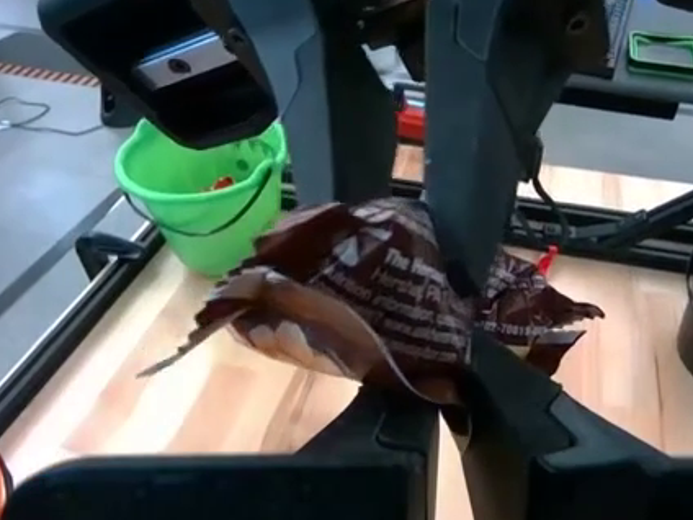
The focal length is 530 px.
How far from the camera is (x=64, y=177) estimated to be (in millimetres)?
2284

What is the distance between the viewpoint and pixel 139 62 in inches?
5.84

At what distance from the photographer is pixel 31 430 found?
47.2 centimetres

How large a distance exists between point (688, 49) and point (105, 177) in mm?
2128

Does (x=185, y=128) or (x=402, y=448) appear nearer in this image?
(x=402, y=448)

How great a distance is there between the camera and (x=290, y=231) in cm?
8.5

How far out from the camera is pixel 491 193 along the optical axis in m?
0.092

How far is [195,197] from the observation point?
48.0 cm

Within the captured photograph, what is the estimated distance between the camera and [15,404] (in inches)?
18.96

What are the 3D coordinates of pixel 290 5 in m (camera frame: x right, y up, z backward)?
(-0.011, 0.051, -0.106)

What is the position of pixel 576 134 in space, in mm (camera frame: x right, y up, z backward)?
(1053, 573, -2325)

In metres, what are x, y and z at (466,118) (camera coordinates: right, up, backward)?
(0.020, 0.023, -0.086)

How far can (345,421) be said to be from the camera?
0.066 m

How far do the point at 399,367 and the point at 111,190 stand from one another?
7.664 feet

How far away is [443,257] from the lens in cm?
8.6

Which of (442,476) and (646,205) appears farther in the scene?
(646,205)

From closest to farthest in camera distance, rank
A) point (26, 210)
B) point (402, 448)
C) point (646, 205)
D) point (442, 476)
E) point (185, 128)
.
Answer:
1. point (402, 448)
2. point (185, 128)
3. point (442, 476)
4. point (646, 205)
5. point (26, 210)

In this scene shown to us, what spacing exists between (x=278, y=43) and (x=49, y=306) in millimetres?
1892

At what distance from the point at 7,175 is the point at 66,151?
0.245m

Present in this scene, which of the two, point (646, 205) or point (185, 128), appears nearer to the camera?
point (185, 128)

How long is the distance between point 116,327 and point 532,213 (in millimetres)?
474

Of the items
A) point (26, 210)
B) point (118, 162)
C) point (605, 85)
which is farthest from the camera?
point (26, 210)

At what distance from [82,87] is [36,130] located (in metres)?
0.417
